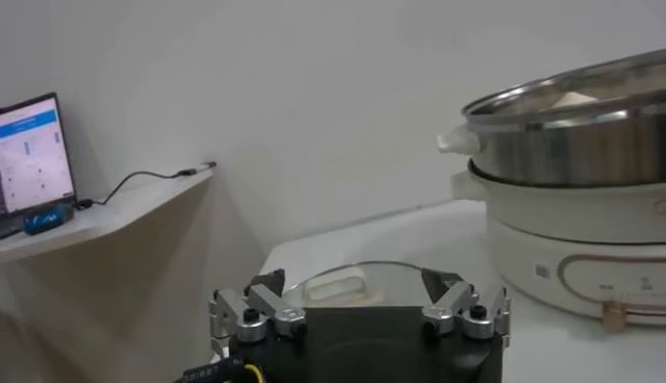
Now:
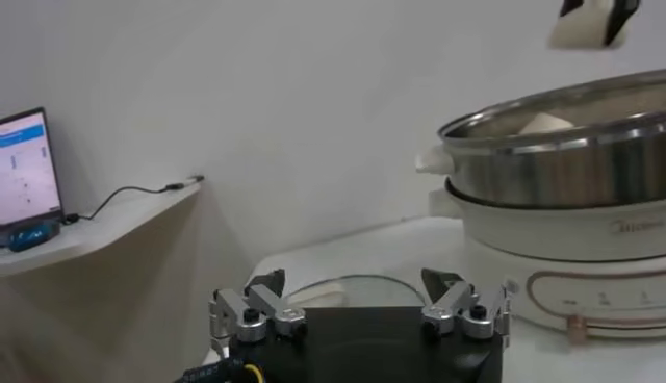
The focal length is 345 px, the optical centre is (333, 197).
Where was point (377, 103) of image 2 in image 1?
[393, 85]
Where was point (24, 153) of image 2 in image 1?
[37, 139]
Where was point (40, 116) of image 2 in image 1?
[52, 101]
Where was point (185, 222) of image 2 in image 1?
[198, 208]
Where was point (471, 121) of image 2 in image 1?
[498, 100]
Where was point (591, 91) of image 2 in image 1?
[626, 66]
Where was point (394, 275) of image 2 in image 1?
[412, 261]
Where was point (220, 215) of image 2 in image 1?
[232, 201]
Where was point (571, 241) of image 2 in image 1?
[610, 223]
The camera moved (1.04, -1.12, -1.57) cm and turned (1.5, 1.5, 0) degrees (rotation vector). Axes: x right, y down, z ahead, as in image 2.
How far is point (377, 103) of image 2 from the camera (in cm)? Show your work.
Match in image 1: (393, 85)
Lens distortion: small
Without the rotation = (393, 85) rotated by (-1.5, -1.5, 0) degrees = (383, 95)
Disparity in y = 95 - 103 = -8 px, too small to triangulate
Depth ≈ 70.7 cm
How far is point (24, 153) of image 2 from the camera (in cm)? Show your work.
Match in image 1: (37, 139)
Lens distortion: small
Without the rotation = (37, 139) rotated by (-1.5, -1.5, 0) degrees = (22, 147)
Disparity in y = 147 - 153 = -6 px, too small to triangulate
Depth ≈ 72.8 cm
